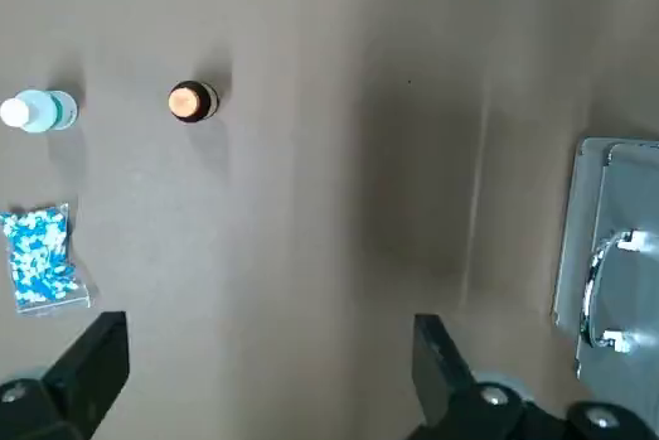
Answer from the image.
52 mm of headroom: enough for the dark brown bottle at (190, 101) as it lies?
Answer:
no
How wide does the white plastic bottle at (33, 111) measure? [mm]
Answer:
46
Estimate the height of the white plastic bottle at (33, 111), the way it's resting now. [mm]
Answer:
101
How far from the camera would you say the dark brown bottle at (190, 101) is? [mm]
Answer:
496
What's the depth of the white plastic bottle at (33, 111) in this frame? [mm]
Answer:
502
